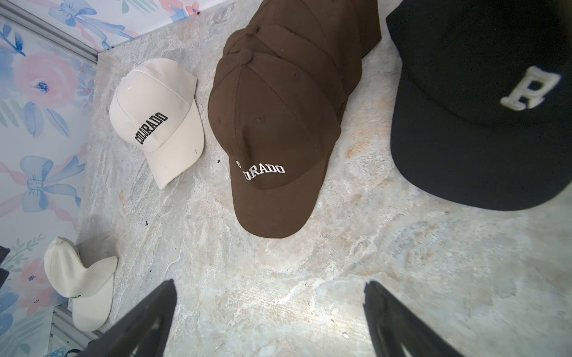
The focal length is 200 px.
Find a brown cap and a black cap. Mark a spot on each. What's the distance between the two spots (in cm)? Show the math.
Brown cap: at (275, 125), depth ~ 20.8 cm
Black cap: at (481, 128), depth ~ 20.6 cm
Offset in the image plane ~ 21.3 cm
Depth offset = 20.8 - 20.6 = 0.2 cm
Distance = sqrt(offset in the image plane**2 + depth offset**2) = sqrt(21.3**2 + 0.2**2) = 21.3 cm
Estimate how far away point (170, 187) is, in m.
0.435
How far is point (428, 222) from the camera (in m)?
0.246
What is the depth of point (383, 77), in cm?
28.0
